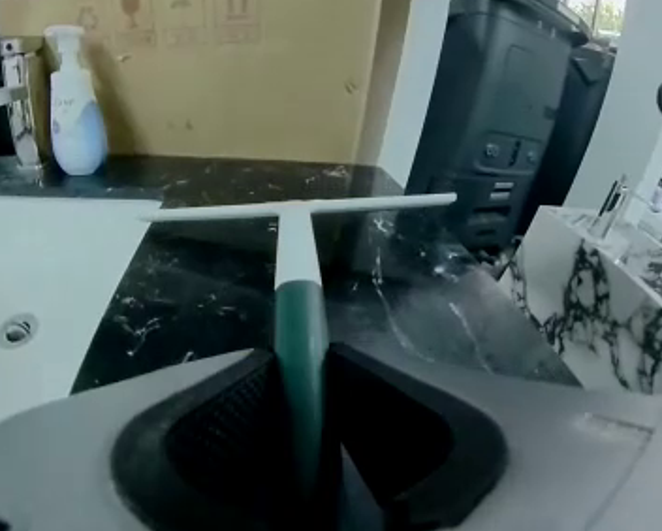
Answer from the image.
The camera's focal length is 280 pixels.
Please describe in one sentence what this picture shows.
A gripper holds a T-shaped tool with a green and white handle above a dark marbled counter beside a white sink, with a pump bottle and brown cardboard behind it and large dark grey units to the right.
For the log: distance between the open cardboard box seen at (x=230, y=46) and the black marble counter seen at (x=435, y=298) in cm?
~32.6 centimeters
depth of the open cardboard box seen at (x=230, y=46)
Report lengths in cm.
~24.3 centimeters
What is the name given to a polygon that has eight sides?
An octagon
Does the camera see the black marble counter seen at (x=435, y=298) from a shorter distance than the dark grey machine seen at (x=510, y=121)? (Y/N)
Y
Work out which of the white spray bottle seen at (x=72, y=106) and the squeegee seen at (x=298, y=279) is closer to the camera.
The squeegee
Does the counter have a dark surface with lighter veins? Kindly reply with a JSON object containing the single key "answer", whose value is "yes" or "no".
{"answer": "yes"}
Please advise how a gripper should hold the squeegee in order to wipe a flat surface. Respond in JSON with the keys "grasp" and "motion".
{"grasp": "Hold the handle firmly so that it does not twist, leaving the blade clear of the gripper.", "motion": "Press the blade edge evenly against the surface and draw it across in a smooth, steady stroke."}
